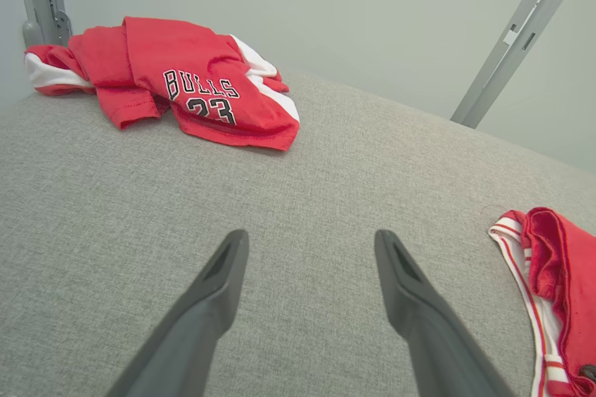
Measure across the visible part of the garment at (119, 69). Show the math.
True span ≈ 23.3 cm
Opposite edges: (25, 56), (284, 94)
Span in pixels = √((284 − 25)² + (94 − 56)²) = 262 px
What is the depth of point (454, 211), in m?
0.285
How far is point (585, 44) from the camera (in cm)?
64.0
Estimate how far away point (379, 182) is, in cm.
28.5
